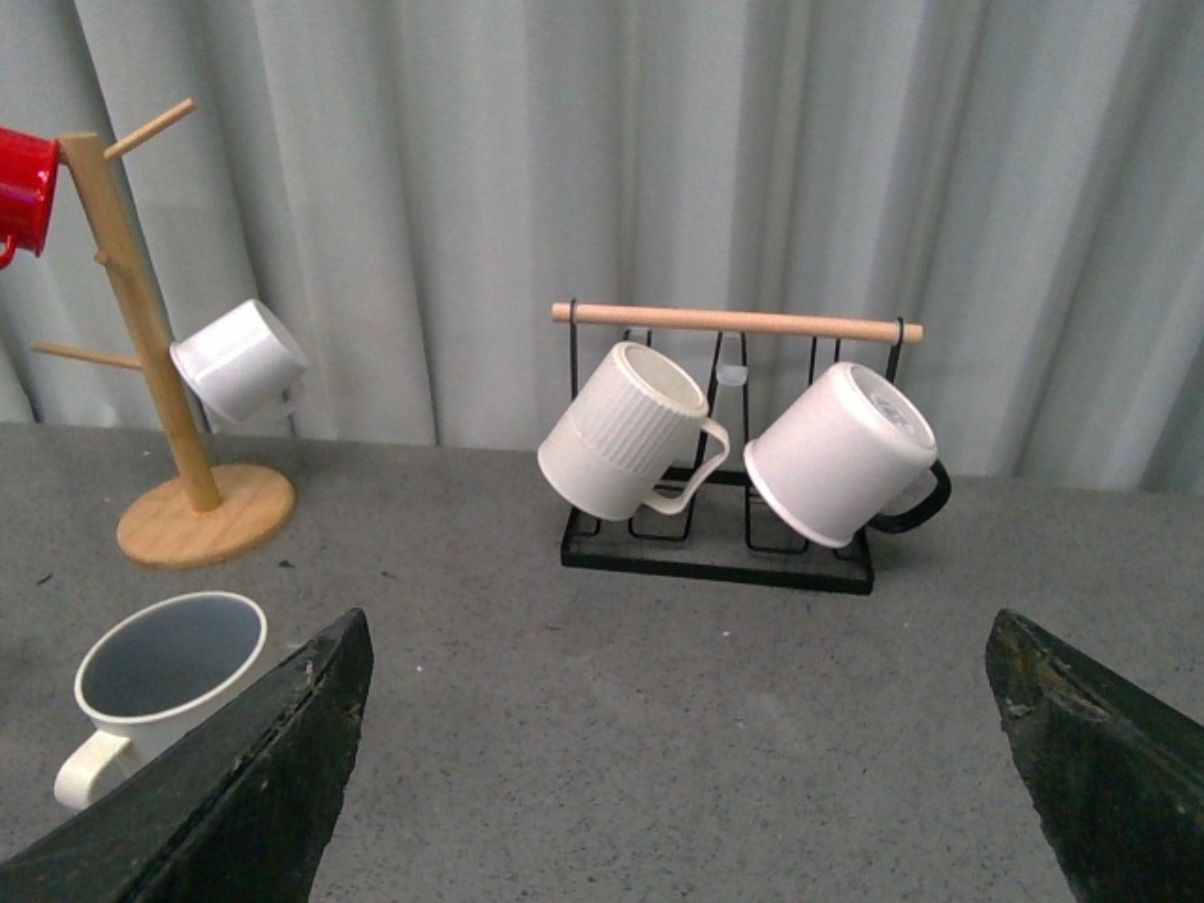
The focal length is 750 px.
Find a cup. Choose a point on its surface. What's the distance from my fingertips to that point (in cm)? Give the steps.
Where the fingertips would meet: pixel (661, 628), depth ≈ 10.0 cm
Cup: pixel (608, 452), depth ≈ 48.0 cm
Forward = object depth − fingertip depth = 48.0 − 10.0 = 38.0 cm
Right of the fingertips ≈ -0.4 cm
Down from the fingertips ≈ -2.8 cm
Distance = √(forward² + right² + down²) = √(38.0² + (-0.4)² + (-2.8)²) = 38.1 cm
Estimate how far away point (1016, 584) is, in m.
0.534
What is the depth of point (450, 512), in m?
0.610
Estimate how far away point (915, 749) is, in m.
0.413
